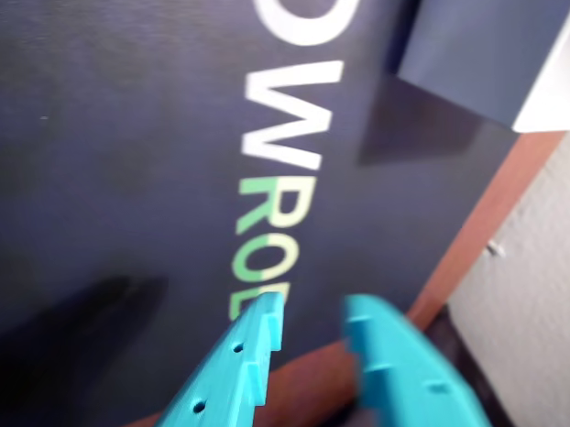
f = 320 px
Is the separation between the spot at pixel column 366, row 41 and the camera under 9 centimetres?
No.
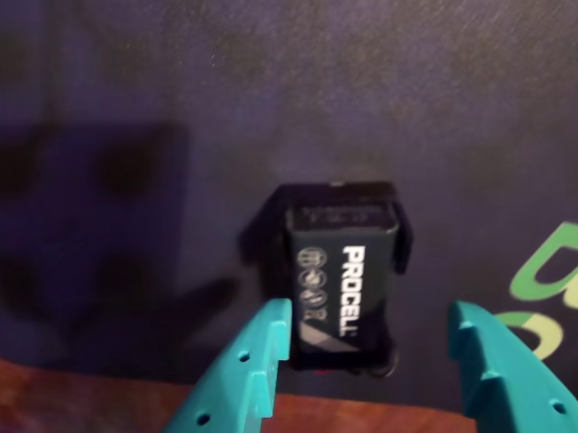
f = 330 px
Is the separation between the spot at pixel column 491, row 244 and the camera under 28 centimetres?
Yes.
